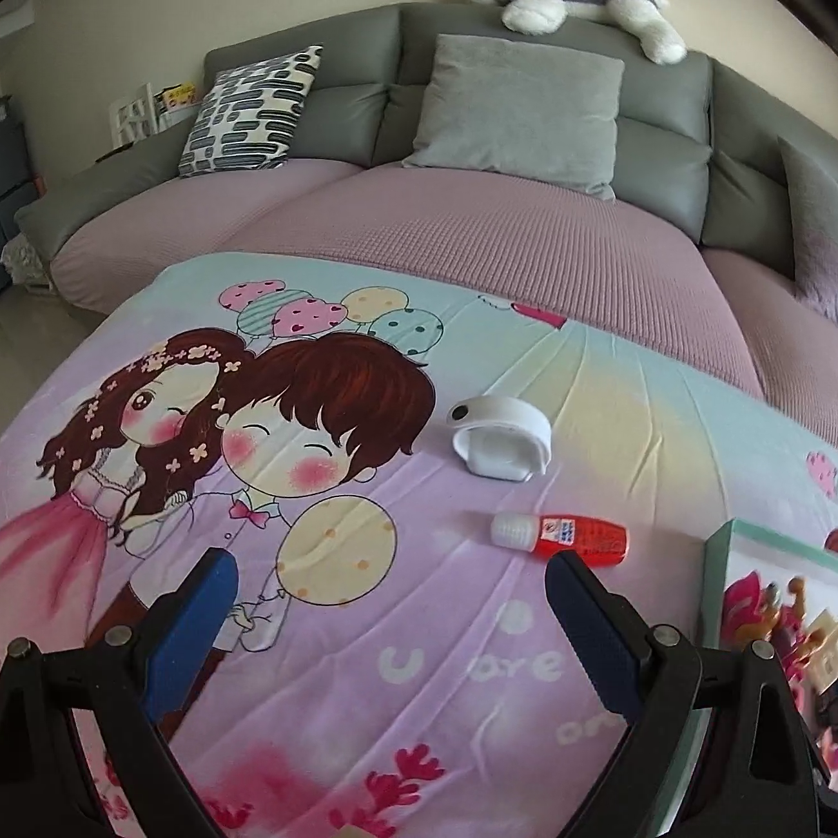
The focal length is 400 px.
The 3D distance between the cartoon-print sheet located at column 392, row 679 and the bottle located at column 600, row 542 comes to 4.9 inches.
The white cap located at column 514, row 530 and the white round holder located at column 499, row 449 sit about 2.0 inches from each other.
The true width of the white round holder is 2.1 inches.
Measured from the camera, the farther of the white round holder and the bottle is the white round holder.
